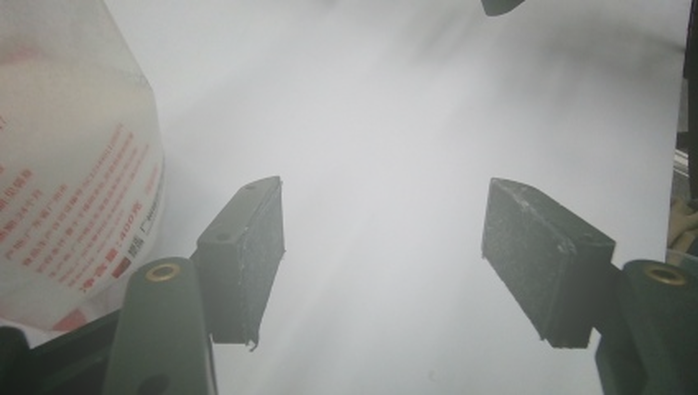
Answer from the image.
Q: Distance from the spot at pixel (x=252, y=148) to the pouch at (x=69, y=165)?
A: Around 106 mm.
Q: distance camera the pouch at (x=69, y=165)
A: Around 104 mm.
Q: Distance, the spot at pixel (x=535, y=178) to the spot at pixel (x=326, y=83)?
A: Around 148 mm.
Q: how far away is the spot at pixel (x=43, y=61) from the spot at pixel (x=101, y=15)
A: Around 31 mm.
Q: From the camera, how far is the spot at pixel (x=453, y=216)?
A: Around 205 mm.
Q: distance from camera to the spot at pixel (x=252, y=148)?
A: Around 206 mm.
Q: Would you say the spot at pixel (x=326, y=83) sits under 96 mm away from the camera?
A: No.
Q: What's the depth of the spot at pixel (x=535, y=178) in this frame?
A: Around 226 mm.
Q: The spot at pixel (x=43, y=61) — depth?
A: Around 97 mm.
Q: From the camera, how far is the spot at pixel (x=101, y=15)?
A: Around 117 mm.
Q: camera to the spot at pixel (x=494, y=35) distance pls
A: Around 283 mm.
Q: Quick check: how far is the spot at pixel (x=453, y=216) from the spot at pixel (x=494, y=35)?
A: Around 170 mm.
